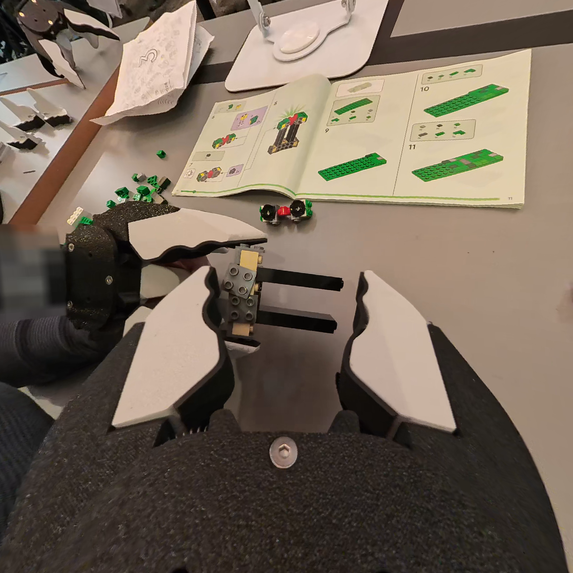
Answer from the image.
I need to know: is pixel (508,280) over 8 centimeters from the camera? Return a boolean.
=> True
